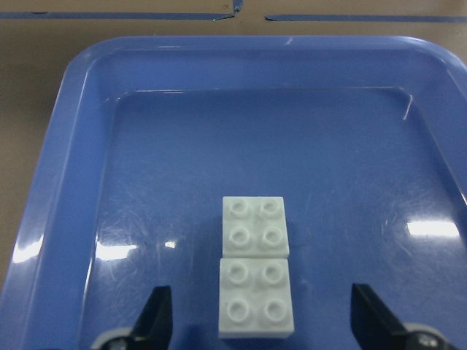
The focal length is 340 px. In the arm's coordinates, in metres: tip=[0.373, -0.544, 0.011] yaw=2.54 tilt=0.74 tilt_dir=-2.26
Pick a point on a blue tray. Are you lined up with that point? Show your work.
Blue tray: pixel (347, 127)
Going straight down, the gripper lands at: (260, 298)
Gap right in the picture ≈ 0.067 m
Gap up in the picture ≈ 0.118 m
Picture right, in the arm's axes = (cos(yaw), sin(yaw)) = (cos(2.54), sin(2.54)) = (-0.824, 0.566)
Picture up, in the arm's axes = (-sin(yaw), cos(yaw)) = (-0.566, -0.824)
Move = gap right × picture right + gap up × picture up = 0.067 × (-0.824, 0.566) + 0.118 × (-0.566, -0.824) = (-0.122, -0.059) m
Goal = tip + move = (0.373, -0.544) + (-0.122, -0.059) = (0.251, -0.603) m
Distance to move = √((-0.122)² + (-0.059)²) = 0.136 m
Lined up (within 0.02 m)? 0.136 ≥ 0.02, so no
